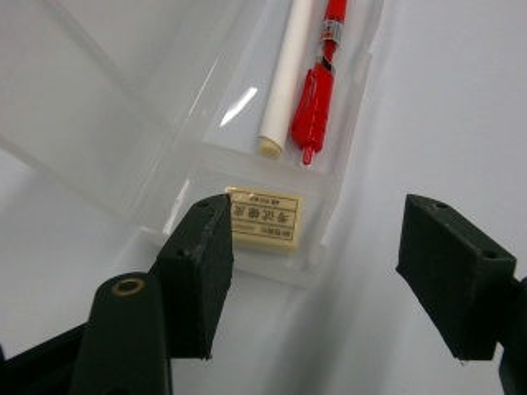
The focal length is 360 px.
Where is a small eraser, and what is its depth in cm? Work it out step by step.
Location: (265, 223)
Edge pixels: (260, 249), (265, 193)
Apparent span = √((265 − 260)² + (249 − 193)²) = 56 px
Actual span ≈ 2.3 cm
Distance from the camera = focal length × actual span ÷ apparent span = 360 × 2.3 ÷ 56 = 14.8 cm
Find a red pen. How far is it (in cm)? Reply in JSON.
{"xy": [317, 91], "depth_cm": 17.8}
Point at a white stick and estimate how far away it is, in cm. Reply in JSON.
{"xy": [287, 74], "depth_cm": 18.1}
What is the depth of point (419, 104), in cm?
18.9
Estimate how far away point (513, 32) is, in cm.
21.7
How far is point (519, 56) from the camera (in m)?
0.21
